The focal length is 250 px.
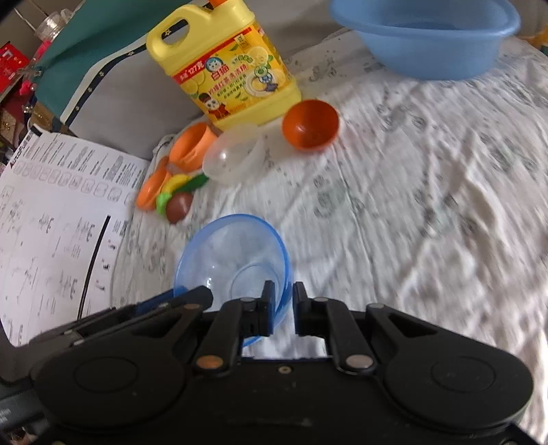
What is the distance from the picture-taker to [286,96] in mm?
339

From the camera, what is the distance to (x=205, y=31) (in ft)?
0.79

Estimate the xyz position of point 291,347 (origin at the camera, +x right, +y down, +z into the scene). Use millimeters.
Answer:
(7, 104, 201)

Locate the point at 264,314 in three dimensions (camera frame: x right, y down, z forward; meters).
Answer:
(-0.008, 0.037, 0.104)

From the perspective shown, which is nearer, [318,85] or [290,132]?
[290,132]

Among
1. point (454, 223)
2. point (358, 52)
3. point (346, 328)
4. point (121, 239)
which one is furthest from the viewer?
point (121, 239)

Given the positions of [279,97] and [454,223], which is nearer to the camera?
[454,223]

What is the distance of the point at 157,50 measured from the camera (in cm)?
26.7

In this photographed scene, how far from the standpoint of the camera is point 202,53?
0.879 feet

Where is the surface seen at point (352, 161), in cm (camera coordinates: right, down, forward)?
(7.4, -7.0, 26.2)

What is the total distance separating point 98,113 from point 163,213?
0.42 metres

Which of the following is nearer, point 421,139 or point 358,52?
point 421,139

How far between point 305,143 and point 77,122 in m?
0.69

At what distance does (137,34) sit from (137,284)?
522mm

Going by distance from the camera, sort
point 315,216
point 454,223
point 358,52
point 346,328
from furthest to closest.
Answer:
point 358,52
point 315,216
point 454,223
point 346,328

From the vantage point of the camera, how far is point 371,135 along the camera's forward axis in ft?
0.86

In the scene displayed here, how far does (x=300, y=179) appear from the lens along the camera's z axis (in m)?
0.28

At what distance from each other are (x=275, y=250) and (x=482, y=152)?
221mm

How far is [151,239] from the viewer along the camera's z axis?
1.290 feet

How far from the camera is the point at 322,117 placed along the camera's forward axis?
279 mm

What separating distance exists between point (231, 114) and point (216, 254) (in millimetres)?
262

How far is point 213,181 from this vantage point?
368mm

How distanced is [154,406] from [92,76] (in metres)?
0.69
